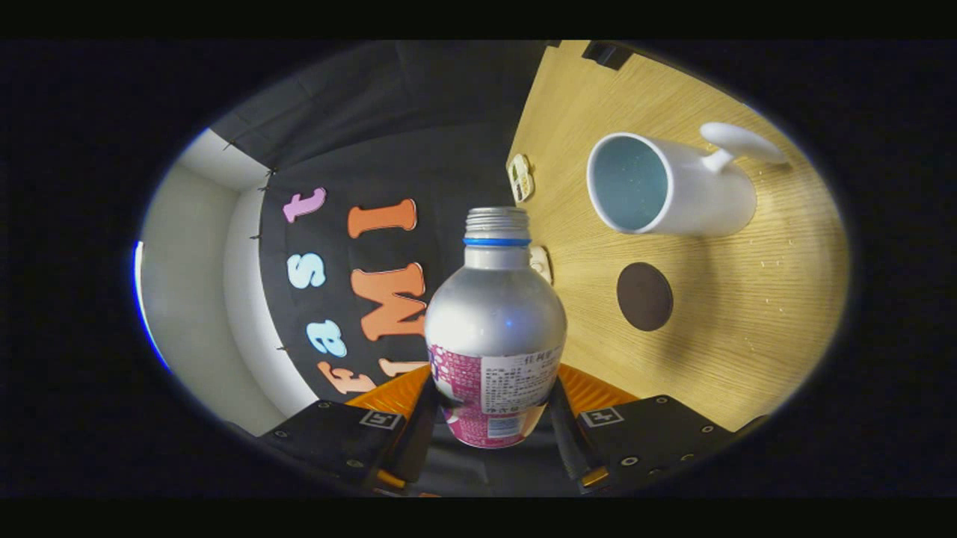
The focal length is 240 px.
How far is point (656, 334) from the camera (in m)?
0.182
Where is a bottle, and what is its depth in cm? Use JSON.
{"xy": [495, 329], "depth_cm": 8.3}
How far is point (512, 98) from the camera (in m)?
0.626
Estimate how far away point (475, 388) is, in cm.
9.0
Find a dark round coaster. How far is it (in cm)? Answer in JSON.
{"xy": [644, 296], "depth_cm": 19.8}
